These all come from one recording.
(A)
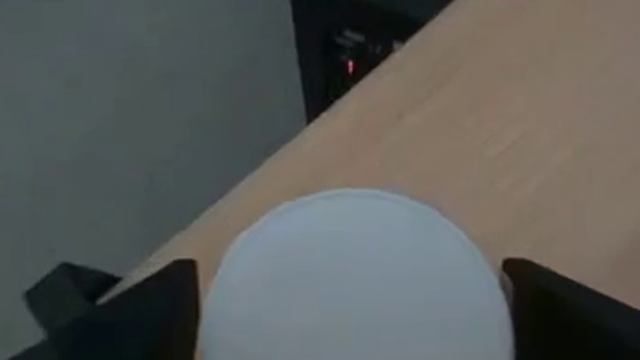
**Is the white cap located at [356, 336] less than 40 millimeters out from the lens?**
no

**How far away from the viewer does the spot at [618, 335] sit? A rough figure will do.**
75 millimeters

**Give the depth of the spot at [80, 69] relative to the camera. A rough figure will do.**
1228 millimeters

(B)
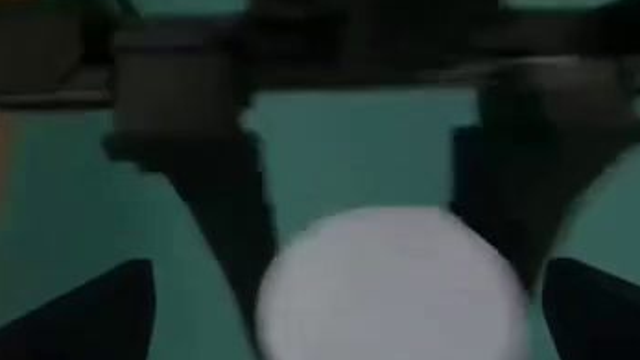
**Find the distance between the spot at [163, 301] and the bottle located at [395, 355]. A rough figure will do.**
284 millimeters

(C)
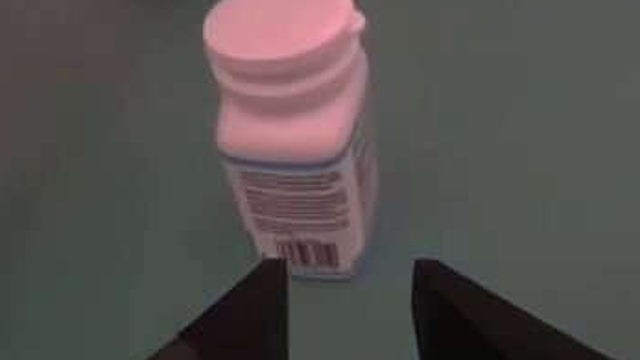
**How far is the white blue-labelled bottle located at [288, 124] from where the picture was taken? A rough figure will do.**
150 millimeters

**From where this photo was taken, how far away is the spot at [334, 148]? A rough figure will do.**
152 millimeters

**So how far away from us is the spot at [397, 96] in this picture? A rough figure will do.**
252 millimeters

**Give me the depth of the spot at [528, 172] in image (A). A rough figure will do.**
153 millimeters

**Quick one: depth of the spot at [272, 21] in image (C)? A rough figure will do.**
148 millimeters

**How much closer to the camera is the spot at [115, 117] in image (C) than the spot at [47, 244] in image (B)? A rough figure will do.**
97 millimeters

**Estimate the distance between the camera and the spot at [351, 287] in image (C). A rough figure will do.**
189 millimeters

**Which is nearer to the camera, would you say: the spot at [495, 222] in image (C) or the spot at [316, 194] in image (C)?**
the spot at [316, 194] in image (C)

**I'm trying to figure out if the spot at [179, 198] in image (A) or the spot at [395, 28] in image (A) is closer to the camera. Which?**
the spot at [395, 28] in image (A)

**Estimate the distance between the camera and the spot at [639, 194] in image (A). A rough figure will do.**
152 millimeters

